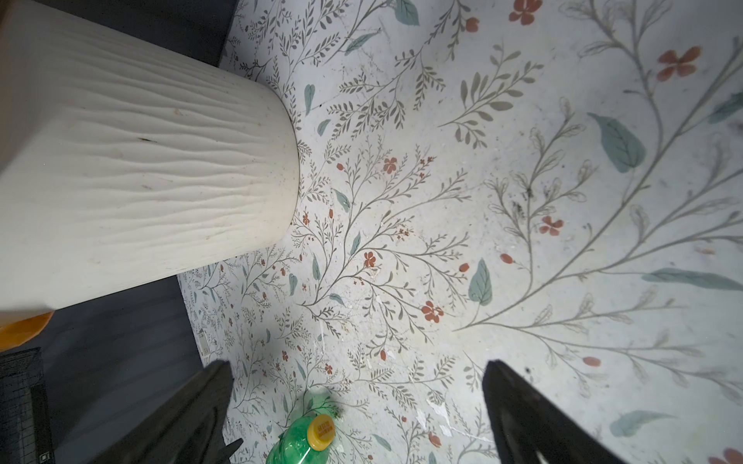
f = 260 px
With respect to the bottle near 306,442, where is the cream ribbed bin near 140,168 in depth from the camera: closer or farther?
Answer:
closer
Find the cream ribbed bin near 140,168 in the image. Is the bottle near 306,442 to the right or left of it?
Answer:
right
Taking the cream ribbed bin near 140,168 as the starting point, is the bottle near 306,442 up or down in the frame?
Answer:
down
